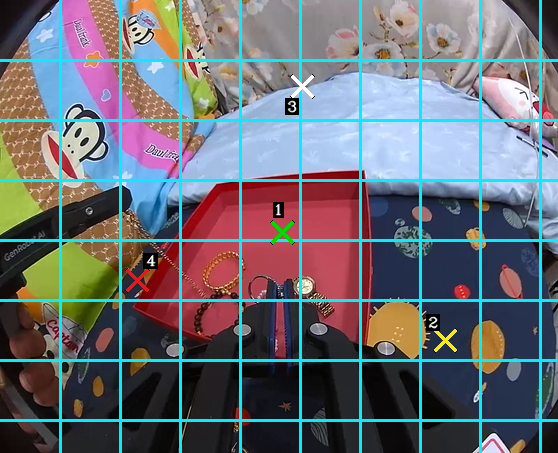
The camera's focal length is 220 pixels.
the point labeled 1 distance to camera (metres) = 0.29
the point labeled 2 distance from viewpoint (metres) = 0.14
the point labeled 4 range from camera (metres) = 0.31
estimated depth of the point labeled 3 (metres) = 0.87
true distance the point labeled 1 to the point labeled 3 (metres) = 0.92
